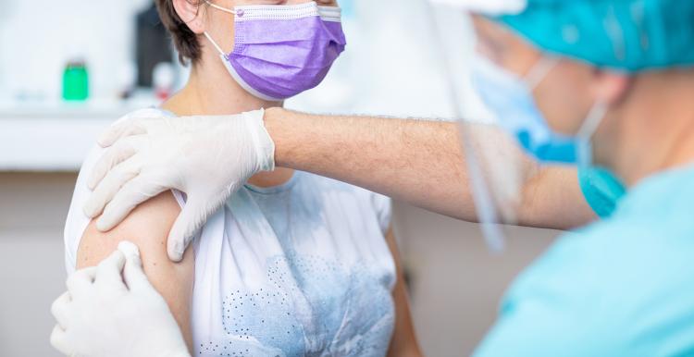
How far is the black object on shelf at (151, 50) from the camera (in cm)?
300.0
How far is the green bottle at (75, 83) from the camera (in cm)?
275.9
